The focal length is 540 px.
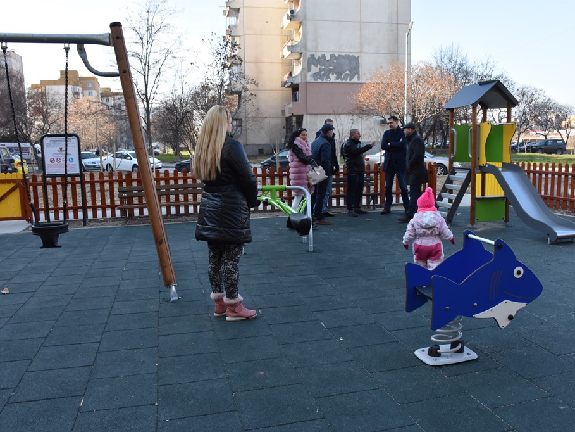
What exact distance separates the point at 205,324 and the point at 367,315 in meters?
1.49

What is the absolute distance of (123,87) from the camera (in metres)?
5.51

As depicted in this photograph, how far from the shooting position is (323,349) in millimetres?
4174

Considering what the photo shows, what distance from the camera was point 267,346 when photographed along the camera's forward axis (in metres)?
4.28

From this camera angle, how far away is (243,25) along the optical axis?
52.0 meters

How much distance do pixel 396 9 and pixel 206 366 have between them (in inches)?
1861

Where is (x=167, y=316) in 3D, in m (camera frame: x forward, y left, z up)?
(5.07, 1.12, -0.94)

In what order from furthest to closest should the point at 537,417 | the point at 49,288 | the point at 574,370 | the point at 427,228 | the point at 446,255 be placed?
1. the point at 446,255
2. the point at 49,288
3. the point at 427,228
4. the point at 574,370
5. the point at 537,417

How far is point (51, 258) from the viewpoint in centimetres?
778

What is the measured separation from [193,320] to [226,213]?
1.10m

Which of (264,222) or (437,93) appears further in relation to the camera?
(437,93)

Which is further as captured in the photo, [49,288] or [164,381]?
[49,288]

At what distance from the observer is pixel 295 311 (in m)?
5.11

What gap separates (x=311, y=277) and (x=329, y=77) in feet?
138

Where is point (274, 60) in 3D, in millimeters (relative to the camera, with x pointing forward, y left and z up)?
(53015, 1305, 15342)

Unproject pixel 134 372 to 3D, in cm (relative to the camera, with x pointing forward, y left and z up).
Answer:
(385, 109, -112)

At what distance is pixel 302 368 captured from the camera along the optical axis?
3.83 metres

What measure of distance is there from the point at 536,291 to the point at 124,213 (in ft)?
30.8

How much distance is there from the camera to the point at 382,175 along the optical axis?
12295mm

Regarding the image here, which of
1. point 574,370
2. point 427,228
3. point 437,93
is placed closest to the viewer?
point 574,370

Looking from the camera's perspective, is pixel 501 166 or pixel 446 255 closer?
pixel 446 255

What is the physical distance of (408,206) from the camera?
10540mm

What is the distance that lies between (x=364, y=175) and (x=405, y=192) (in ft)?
4.83
